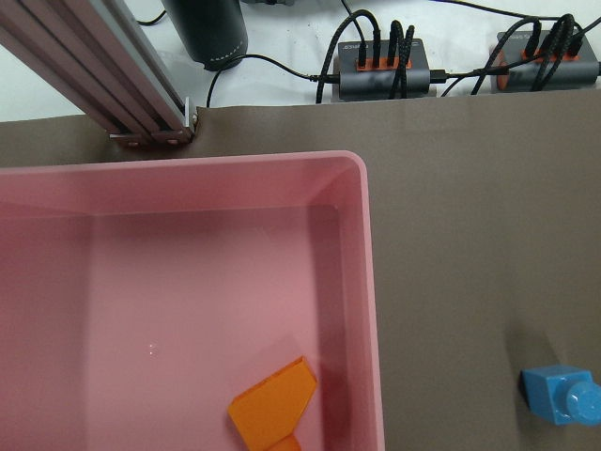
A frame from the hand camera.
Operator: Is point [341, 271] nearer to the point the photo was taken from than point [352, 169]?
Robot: No.
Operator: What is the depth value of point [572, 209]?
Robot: 35.2 cm.
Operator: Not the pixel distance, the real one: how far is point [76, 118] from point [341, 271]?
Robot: 26.5 cm.
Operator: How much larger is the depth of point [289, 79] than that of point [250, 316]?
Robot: 15.4 cm.
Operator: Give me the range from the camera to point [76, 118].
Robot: 38.0 cm.
